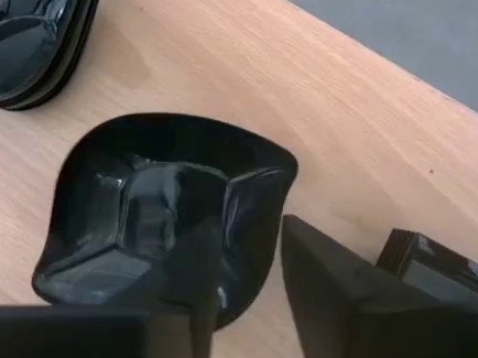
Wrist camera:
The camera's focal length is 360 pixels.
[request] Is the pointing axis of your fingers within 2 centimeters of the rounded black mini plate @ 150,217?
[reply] no
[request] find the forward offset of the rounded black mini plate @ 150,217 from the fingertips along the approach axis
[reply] Roughly 30 millimeters ahead of the tips.
